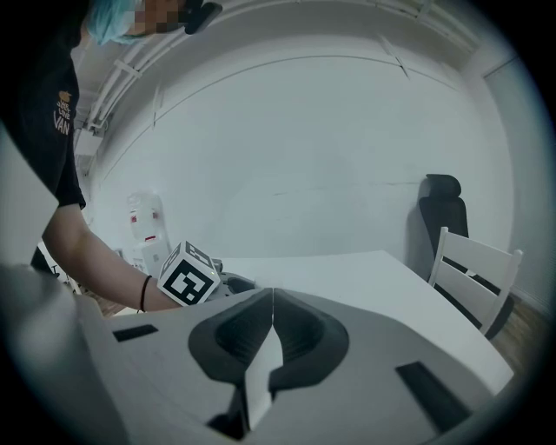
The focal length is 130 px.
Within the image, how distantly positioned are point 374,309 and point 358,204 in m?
0.648

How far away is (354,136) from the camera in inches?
25.92

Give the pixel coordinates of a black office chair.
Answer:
(438, 209)

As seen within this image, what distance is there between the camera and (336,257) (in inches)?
20.26

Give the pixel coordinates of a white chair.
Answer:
(475,272)

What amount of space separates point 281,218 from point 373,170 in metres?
0.663

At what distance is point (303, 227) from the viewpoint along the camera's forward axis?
0.806 meters

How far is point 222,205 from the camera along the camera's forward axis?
89.0 cm

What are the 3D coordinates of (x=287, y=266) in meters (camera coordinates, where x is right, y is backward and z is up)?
(0.046, -0.514, -0.174)

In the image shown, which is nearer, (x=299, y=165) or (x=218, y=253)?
(x=299, y=165)

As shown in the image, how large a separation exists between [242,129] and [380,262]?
1074 millimetres

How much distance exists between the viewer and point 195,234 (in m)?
0.983

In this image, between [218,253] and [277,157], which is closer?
[277,157]

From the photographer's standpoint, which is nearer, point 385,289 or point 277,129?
point 385,289

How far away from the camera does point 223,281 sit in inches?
8.88

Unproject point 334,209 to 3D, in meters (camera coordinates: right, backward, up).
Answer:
(0.354, -0.754, 0.081)

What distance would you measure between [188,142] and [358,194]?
4.392 ft

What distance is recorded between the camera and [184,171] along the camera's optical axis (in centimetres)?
91.7

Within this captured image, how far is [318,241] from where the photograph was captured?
80.2 cm
